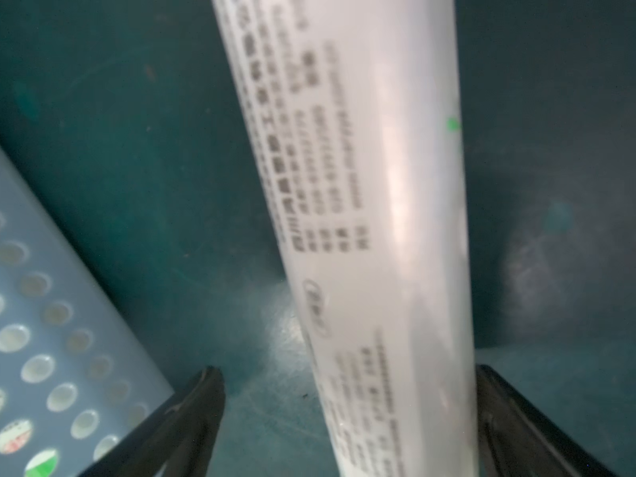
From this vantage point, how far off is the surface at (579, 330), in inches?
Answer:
3.7 in
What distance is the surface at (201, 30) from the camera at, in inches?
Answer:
3.9 in
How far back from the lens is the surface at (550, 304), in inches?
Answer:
3.7 in
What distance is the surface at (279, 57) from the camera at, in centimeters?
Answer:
5.2 cm
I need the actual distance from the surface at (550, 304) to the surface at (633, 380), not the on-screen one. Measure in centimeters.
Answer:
4.4 cm
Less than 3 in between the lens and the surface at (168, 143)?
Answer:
no
